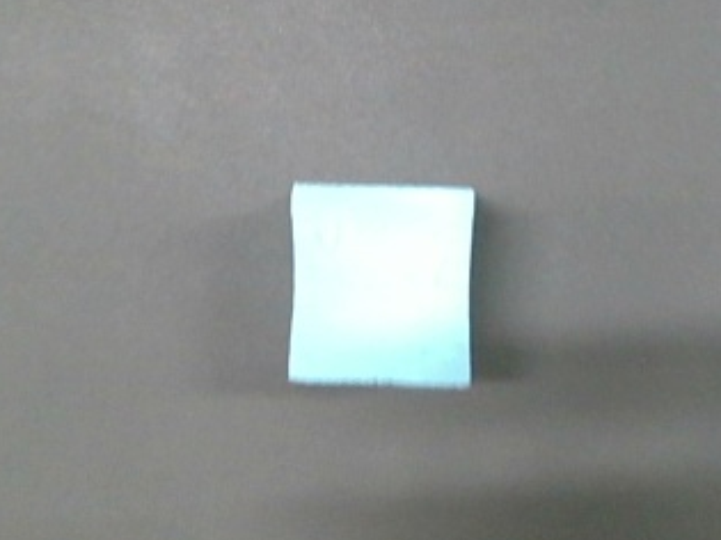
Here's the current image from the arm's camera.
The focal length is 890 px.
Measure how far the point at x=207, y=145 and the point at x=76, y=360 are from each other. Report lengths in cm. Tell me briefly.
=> The real-world distance between the point at x=207, y=145 and the point at x=76, y=360 is approximately 9.7 cm.
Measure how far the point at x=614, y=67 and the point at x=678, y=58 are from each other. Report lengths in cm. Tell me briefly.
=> The real-world distance between the point at x=614, y=67 and the point at x=678, y=58 is approximately 2.3 cm.
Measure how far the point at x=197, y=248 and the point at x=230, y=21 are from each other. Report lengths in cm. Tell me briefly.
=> The real-world distance between the point at x=197, y=248 and the point at x=230, y=21 is approximately 8.4 cm.
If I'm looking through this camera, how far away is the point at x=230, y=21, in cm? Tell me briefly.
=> The distance from the camera to the point at x=230, y=21 is 33.0 cm.
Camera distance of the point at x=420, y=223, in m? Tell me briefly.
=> The point at x=420, y=223 sits 0.280 m from the camera.
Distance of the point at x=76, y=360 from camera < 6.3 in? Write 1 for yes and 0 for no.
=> 0
